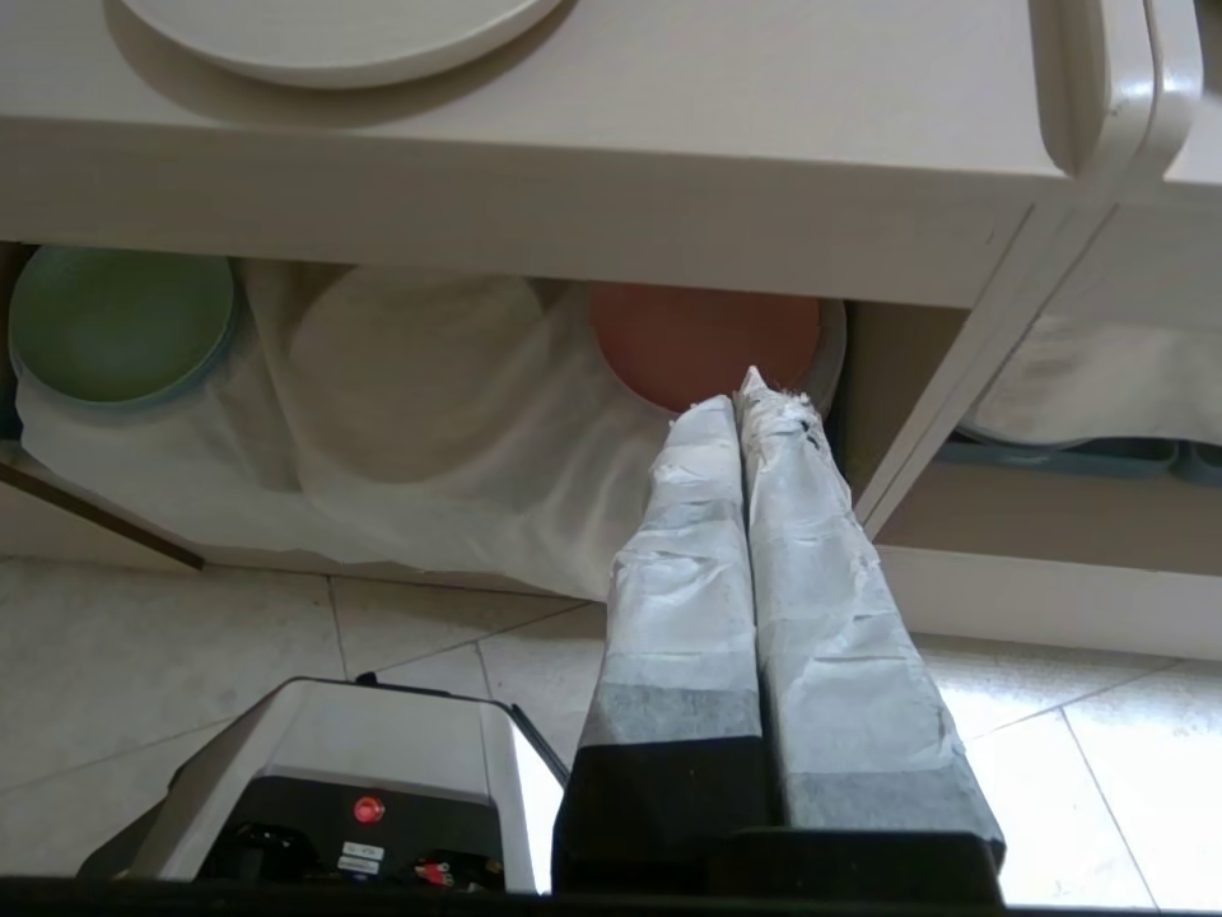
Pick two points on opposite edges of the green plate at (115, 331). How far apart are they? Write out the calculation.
True size ≈ 20.9 cm
Edges: (7, 324), (233, 340)
Apparent size = sqrt((233 - 7)^2 + (340 - 324)^2) = 227 px
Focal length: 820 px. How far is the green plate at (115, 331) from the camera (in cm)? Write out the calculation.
Depth = focal length * true size / apparent size = 820 * 20.9 / 227 = 75.5 cm
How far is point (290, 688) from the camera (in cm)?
86.6
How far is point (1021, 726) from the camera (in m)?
1.059
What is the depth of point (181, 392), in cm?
73.0
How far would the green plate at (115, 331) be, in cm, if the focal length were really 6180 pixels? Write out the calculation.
Depth = focal length * true size / apparent size = 6180 * 20.9 / 227 = 569.0 cm
